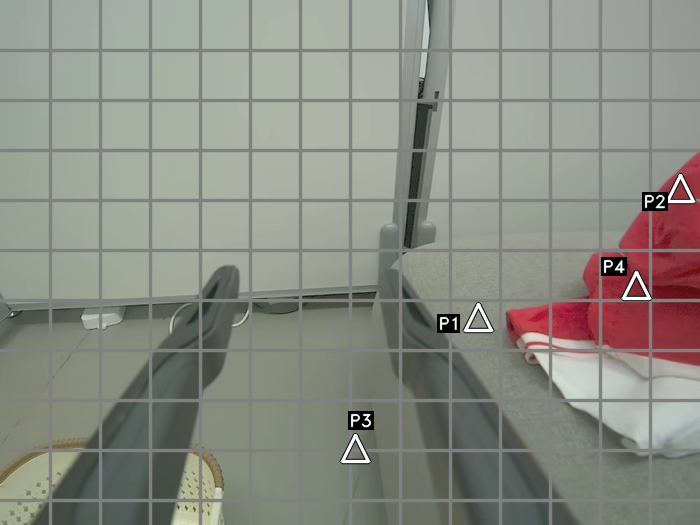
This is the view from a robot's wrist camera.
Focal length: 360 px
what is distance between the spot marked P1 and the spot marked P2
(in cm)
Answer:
I'd say 17 cm.
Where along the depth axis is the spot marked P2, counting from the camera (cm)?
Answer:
Its depth is about 24 cm.
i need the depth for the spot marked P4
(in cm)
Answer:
Roughly 27 cm from the viewpoint.
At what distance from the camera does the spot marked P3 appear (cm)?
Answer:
60 cm, roughly.
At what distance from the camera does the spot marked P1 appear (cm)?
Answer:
It's 35 cm away.
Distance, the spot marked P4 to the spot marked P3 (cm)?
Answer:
The distance is about 49 cm.
